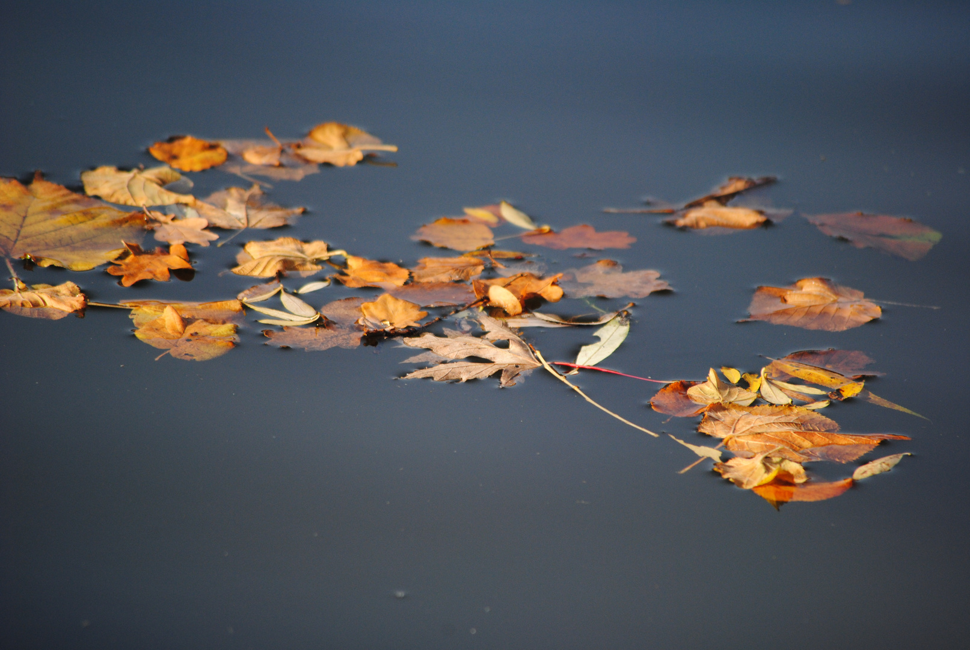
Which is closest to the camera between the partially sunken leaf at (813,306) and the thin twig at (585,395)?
thin twig
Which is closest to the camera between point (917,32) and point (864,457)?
point (864,457)
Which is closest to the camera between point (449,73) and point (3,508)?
point (3,508)
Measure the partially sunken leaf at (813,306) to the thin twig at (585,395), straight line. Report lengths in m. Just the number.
0.178
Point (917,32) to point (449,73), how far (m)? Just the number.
0.406
